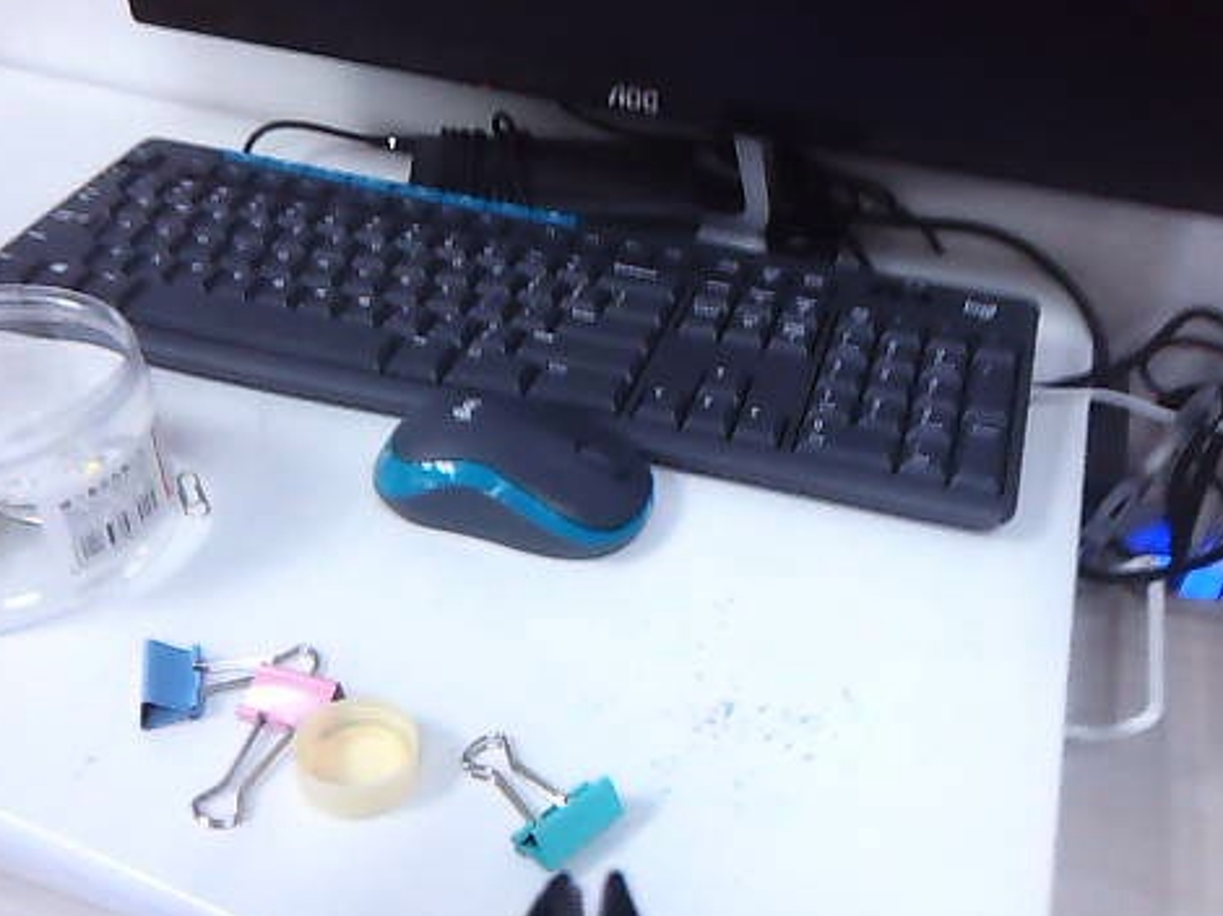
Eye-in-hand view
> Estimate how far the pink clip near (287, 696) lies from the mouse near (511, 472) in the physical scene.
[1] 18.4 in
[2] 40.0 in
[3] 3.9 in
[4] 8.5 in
3
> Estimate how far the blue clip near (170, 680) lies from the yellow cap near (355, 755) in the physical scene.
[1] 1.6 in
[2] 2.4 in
2
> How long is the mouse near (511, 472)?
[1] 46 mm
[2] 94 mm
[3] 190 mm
2
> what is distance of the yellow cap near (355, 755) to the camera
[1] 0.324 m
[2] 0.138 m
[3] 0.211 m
1
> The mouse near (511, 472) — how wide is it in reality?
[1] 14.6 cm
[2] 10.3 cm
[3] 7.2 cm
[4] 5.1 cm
4
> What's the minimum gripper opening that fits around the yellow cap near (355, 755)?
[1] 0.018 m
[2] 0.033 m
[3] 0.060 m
2
